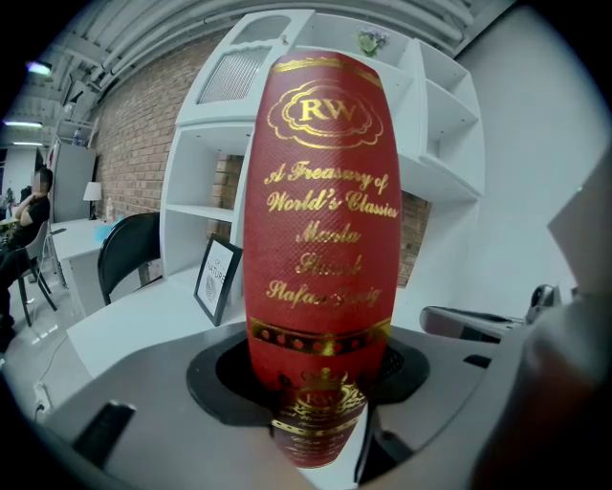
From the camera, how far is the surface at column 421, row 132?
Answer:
26.1 centimetres.
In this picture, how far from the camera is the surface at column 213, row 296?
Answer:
31.9 centimetres.
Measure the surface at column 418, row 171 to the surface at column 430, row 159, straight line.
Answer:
6.3 centimetres.
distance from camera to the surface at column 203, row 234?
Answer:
50.6 centimetres.
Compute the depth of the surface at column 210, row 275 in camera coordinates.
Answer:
34.1 centimetres.
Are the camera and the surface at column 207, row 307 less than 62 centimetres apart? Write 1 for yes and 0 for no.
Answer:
1
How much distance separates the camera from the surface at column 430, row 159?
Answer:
26.9 centimetres.
